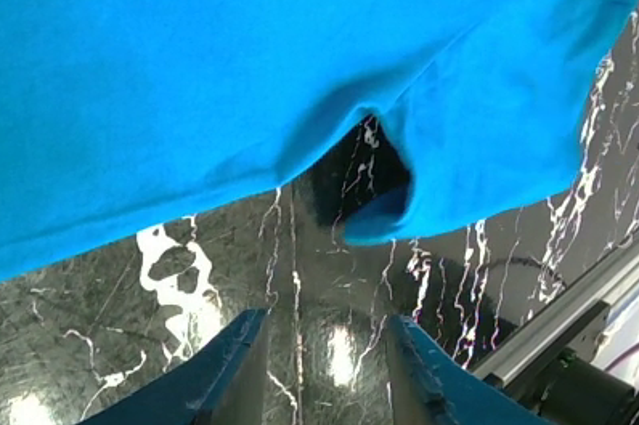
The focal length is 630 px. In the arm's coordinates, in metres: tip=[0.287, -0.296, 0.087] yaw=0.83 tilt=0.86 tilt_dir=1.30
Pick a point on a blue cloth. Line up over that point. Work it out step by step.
Blue cloth: pixel (81, 50)
Spot straight below the gripper: (166, 228)
Error right in the image ≈ -0.016 m
Error up in the image ≈ 0.056 m
Image right, in the arm's axes = (cos(yaw), sin(yaw)) = (cos(0.83), sin(0.83)) = (0.675, 0.738)
Image up, in the arm's axes = (-sin(yaw), cos(yaw)) = (-0.738, 0.675)
Move = error right × image right + error up × image up = -0.016 × (0.675, 0.738) + 0.056 × (-0.738, 0.675) = (-0.052, 0.026) m
Target = tip + move = (0.287, -0.296) + (-0.052, 0.026) = (0.235, -0.270) m
Length of the move = √((-0.052)² + 0.026²) = 0.058 m
Lined up before moving (within 0.02 m)? 0.058 ≥ 0.02, so no
